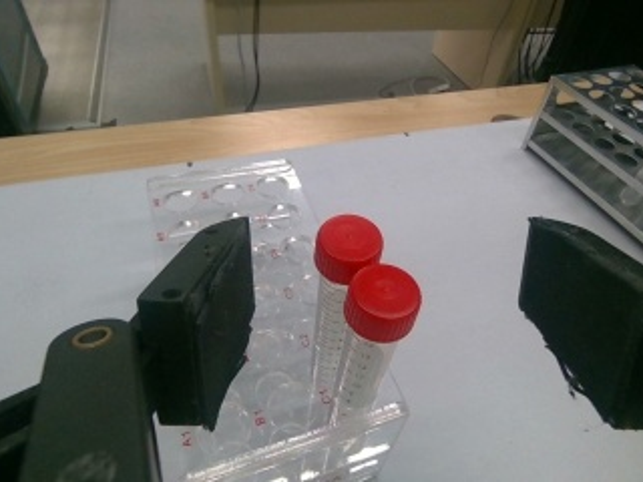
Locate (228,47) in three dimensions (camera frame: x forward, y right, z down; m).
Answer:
(1.927, -0.406, -0.849)

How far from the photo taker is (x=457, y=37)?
200.0 centimetres

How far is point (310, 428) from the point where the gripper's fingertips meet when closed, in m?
0.08

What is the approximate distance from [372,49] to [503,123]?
202.5 cm

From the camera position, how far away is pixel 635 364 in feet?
0.22

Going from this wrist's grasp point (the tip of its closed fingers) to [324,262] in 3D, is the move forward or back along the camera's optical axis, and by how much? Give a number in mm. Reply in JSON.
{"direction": "forward", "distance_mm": 23}

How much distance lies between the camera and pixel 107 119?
163.8cm

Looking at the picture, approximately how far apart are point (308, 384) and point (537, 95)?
0.52 metres

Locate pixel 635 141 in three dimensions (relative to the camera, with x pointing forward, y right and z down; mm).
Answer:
(335, 253, -80)

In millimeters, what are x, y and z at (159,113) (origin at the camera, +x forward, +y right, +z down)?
(1694, -615, -487)

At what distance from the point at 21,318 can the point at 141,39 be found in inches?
89.32

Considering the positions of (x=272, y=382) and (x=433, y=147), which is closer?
(x=272, y=382)

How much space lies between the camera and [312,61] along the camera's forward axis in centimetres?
210.6

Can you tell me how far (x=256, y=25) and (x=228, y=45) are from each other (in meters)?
0.63

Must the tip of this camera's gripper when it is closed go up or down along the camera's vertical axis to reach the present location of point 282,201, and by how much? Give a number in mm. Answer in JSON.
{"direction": "up", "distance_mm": 23}

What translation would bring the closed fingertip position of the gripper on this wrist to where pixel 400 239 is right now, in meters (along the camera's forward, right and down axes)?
(0.203, 0.042, -0.003)

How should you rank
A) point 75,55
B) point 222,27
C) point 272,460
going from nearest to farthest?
point 272,460 → point 222,27 → point 75,55

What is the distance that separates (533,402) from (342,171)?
0.728ft

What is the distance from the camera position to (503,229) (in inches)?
12.93

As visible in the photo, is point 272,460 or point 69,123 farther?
point 69,123

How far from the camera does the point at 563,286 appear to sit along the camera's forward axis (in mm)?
87

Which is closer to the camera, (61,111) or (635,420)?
(635,420)

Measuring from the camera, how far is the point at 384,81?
2.00m

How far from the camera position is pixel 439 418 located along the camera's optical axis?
0.735ft

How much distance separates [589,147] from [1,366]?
1.388 ft

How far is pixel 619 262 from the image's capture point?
0.07m

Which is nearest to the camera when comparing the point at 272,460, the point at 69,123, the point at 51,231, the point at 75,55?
the point at 272,460
